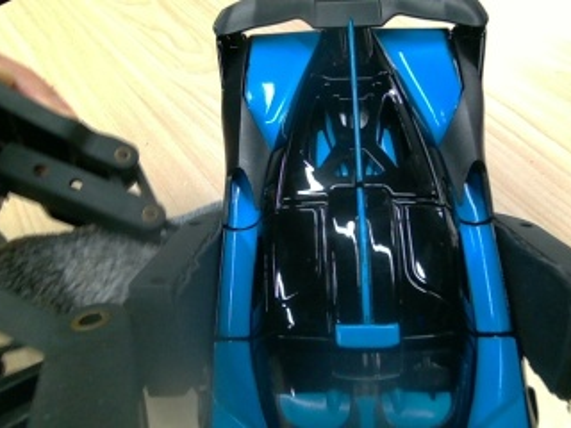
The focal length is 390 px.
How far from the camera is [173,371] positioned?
2.65 inches

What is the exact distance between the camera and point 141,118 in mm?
292

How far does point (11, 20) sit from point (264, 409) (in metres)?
0.452

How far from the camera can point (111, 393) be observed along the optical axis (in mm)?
49

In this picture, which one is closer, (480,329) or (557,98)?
(480,329)

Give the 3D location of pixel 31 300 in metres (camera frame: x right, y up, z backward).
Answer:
(-0.073, -0.025, -0.118)

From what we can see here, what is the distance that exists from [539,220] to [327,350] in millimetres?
186

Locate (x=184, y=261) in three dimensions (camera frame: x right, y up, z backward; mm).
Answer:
(-18, -9, -72)

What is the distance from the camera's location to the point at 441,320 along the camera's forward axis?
7.6cm

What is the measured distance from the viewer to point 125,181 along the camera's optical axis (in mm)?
134

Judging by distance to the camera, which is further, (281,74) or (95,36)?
(95,36)

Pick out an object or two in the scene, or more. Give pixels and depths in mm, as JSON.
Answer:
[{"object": "cloth", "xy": [59, 263], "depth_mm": 124}]

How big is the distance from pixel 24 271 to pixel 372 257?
4.17 inches

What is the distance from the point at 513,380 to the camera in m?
0.069

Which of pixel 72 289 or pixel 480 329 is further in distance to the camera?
pixel 72 289

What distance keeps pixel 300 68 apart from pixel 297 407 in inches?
2.84

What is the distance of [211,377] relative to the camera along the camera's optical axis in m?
0.077

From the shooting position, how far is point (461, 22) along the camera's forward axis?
0.272 ft
